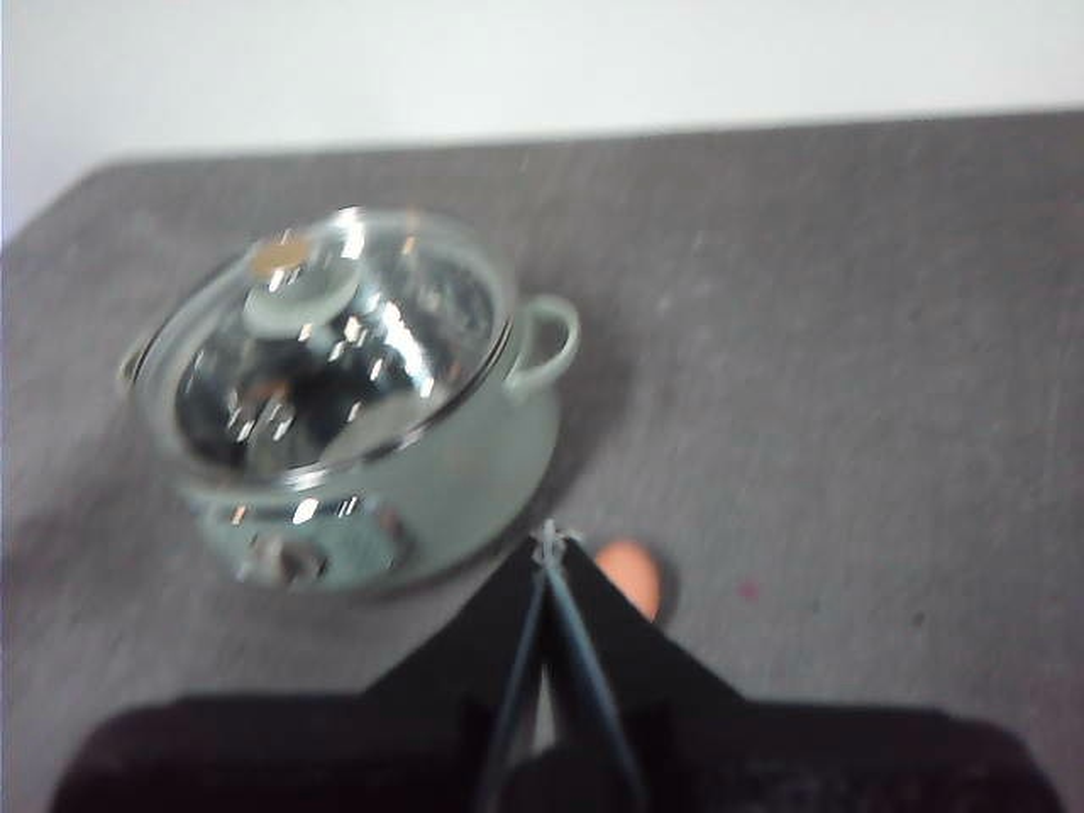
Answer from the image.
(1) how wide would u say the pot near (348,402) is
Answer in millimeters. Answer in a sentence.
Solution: For the pot near (348,402), the width is 231 mm.
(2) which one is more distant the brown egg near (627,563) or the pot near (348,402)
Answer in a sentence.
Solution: Between the brown egg near (627,563) and the pot near (348,402), the more distant from the lens is the pot.
